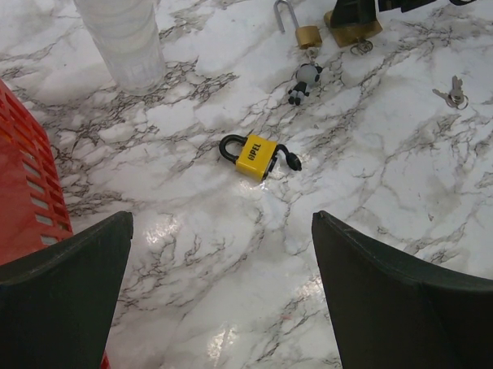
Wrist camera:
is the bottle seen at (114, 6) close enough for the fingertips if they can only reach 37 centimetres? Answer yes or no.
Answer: yes
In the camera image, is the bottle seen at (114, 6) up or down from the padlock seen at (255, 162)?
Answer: up
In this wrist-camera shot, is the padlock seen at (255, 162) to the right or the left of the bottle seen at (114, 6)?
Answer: right
